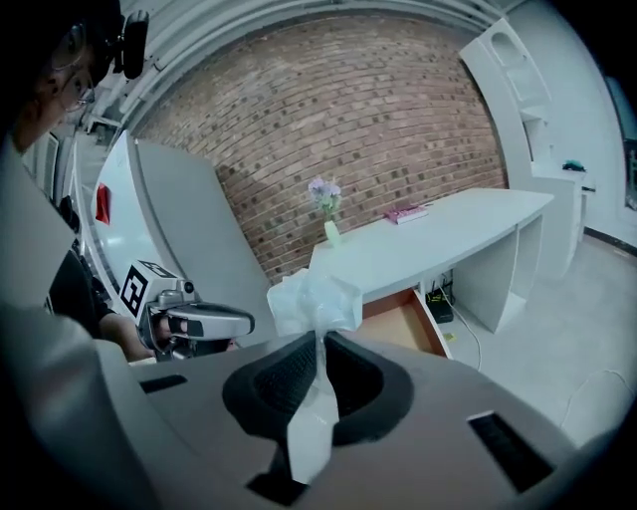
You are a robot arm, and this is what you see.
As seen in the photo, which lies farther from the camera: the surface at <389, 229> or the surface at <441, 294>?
surface at <441, 294>

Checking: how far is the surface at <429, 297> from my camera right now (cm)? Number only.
100.3

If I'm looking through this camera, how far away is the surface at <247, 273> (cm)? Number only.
79.9

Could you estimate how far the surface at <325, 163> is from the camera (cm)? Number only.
82.4

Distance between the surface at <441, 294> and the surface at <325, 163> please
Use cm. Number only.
125.7

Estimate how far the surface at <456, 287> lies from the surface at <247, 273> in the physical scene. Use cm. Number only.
145.2

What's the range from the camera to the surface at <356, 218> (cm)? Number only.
93.5

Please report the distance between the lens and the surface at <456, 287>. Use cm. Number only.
89.3

